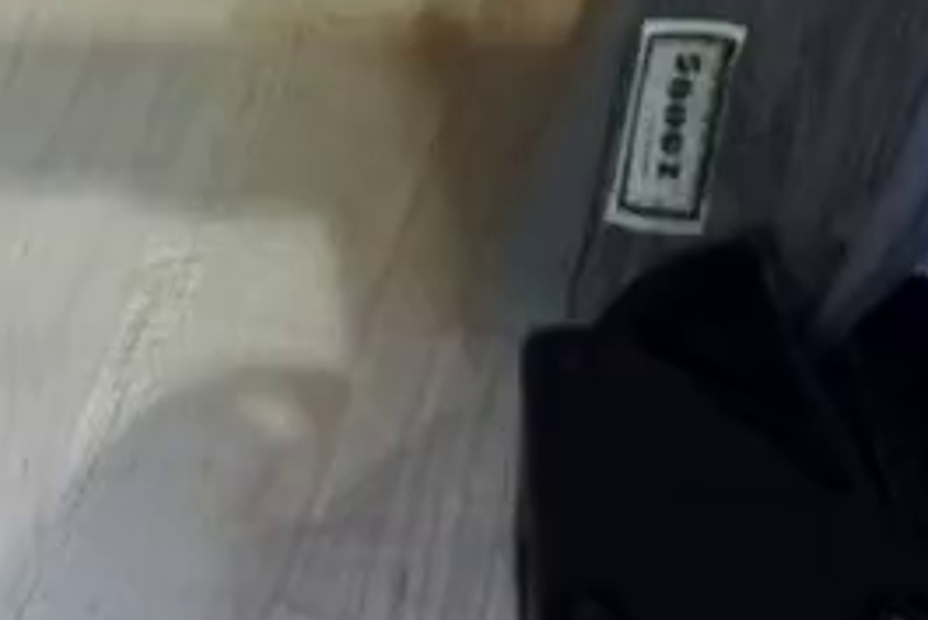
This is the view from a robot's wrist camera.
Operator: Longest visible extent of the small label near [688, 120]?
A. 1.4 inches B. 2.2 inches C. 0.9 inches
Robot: A. 1.4 inches
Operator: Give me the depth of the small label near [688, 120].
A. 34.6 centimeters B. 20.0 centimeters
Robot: B. 20.0 centimeters
